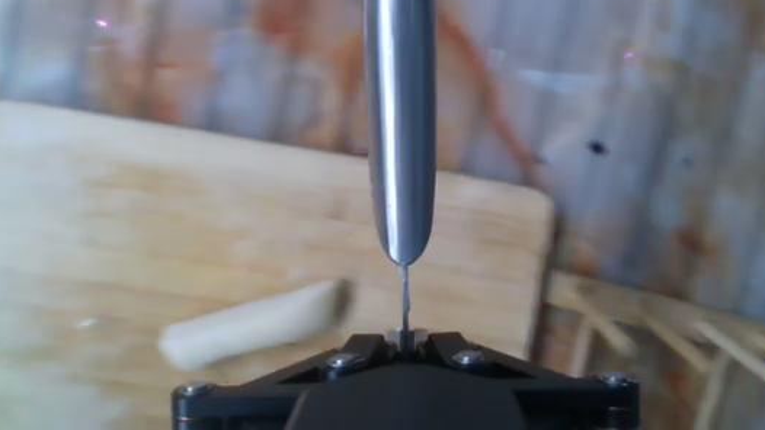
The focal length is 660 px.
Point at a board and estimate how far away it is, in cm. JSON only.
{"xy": [122, 227], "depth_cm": 38.8}
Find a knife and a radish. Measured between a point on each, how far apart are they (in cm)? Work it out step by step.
Knife: pixel (396, 80), depth ≈ 14.8 cm
Radish: pixel (253, 321), depth ≈ 38.7 cm
Gap in the image plane ≈ 14.5 cm
Depth gap = 38.7 - 14.8 = 23.9 cm
Straight-line distance = sqrt(gap in the image plane^2 + depth gap^2) = sqrt(14.5^2 + 23.9^2) = 28.0 cm
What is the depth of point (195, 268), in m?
0.394
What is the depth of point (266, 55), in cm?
40.0
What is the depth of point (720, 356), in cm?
44.1
